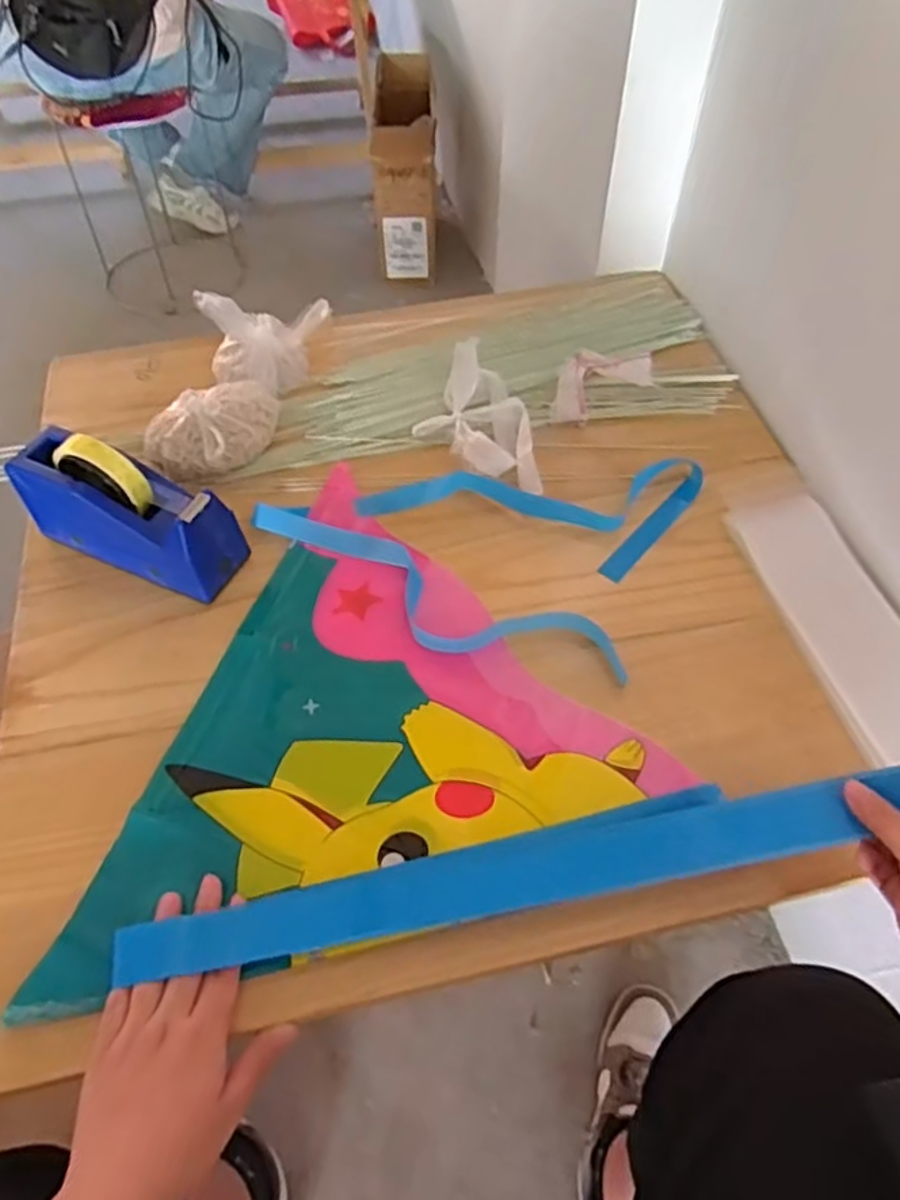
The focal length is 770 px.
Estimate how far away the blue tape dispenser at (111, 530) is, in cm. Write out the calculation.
Opposite edges: (7, 461), (243, 565)
True size: about 23.8 cm
Size in pixels = sqrt((243 - 7)^2 + (565 - 461)^2) = 258 px
Depth = focal length * true size / size in pixels = 770 * 23.8 / 258 = 71.0 cm
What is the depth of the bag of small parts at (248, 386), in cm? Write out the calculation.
Opposite edges: (145, 457), (328, 302)
True size: about 26.1 cm
Size in pixels = sqrt((328 - 145)^2 + (457 - 302)^2) = 240 px
Depth = focal length * true size / size in pixels = 770 * 26.1 / 240 = 83.7 cm
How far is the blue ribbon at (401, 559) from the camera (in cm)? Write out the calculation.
Opposite edges: (253, 523), (626, 675)
True size: about 36.5 cm
Size in pixels = sqrt((626 - 253)^2 + (675 - 523)^2) = 403 px
Depth = focal length * true size / size in pixels = 770 * 36.5 / 403 = 69.7 cm
